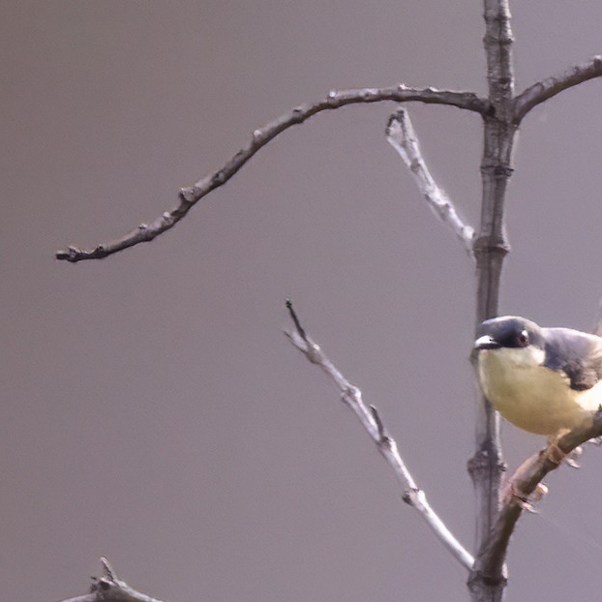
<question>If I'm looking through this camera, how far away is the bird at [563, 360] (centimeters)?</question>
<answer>62.9 centimeters, roughly.</answer>
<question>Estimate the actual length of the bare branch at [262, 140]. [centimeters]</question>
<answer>14.5 centimeters, roughly.</answer>
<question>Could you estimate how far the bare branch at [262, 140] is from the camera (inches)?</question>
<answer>About 21.9 inches.</answer>
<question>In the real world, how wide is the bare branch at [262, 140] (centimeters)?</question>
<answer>Maybe 0.5 centimeters.</answer>
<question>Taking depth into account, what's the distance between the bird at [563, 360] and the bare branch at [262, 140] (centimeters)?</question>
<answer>Best guess: 14.5 centimeters.</answer>
